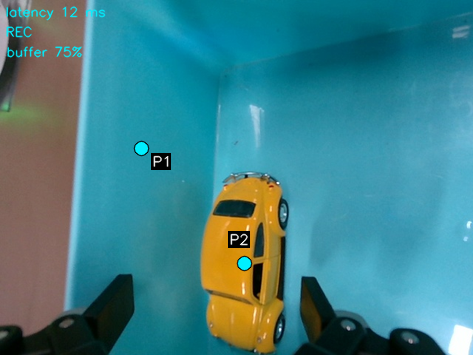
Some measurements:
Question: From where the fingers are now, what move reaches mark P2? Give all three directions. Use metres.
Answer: Right: 0.014 metres, up: 0.014 metres, back: 0.005 metres

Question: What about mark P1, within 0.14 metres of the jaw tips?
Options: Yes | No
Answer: Yes

